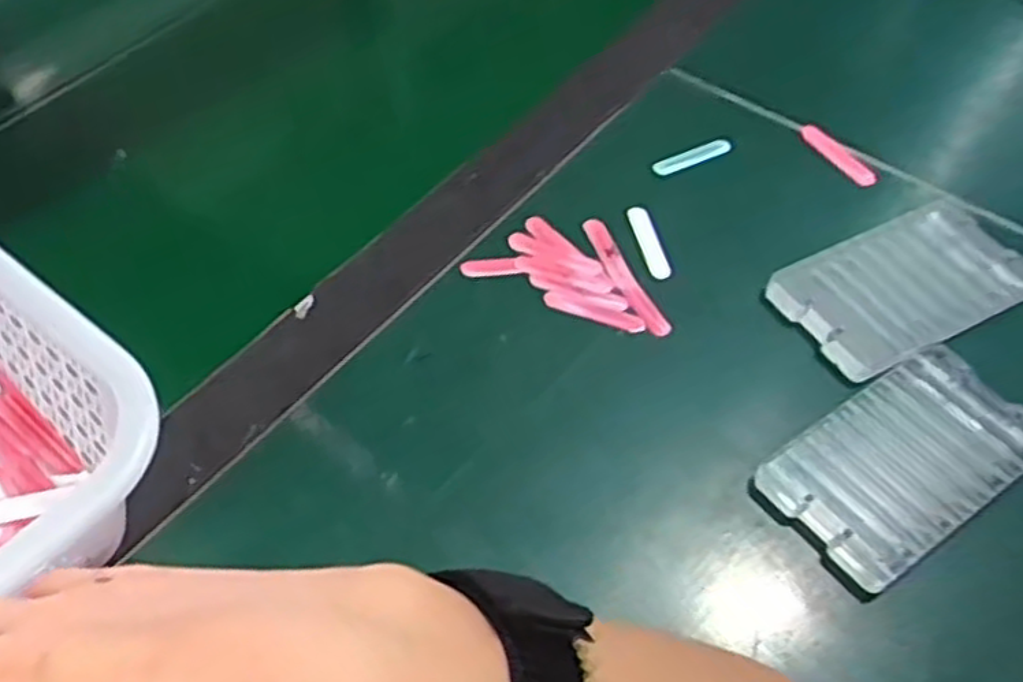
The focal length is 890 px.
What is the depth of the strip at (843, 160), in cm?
47.2
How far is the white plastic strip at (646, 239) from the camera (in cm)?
46.3
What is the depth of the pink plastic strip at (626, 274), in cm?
45.1
